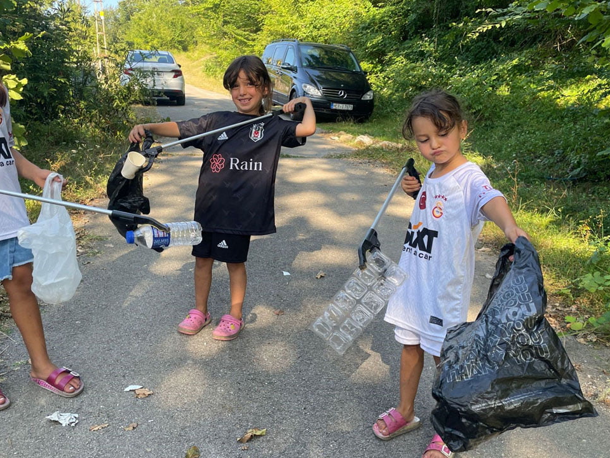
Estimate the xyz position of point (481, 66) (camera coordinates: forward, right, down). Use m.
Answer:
(13.09, 4.07, -3.74)

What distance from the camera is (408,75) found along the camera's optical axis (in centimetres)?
1399

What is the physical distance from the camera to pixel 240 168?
337 centimetres

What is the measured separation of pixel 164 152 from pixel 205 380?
7.02m

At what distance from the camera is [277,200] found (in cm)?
702

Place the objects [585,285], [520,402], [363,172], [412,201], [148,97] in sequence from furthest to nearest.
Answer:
[148,97] → [363,172] → [412,201] → [585,285] → [520,402]

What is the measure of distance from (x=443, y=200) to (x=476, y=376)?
0.83 metres

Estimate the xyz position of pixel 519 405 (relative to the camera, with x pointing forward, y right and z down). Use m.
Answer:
(2.04, 0.76, 0.63)

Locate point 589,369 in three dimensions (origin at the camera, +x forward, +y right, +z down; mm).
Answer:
(3500, 1729, 855)

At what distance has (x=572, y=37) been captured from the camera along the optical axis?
11.9 m

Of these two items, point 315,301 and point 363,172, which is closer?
point 315,301

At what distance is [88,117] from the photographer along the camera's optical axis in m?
9.30

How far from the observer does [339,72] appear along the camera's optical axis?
13.6 metres

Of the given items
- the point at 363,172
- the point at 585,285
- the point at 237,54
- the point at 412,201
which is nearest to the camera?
the point at 585,285

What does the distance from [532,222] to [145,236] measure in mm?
4476

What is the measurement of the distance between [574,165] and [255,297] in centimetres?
569

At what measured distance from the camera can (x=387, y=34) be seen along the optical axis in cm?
1681

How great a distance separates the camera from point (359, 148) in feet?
34.8

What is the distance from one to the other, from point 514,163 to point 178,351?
6407 mm

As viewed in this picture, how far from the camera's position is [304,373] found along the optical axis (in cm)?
333

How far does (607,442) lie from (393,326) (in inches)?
57.7
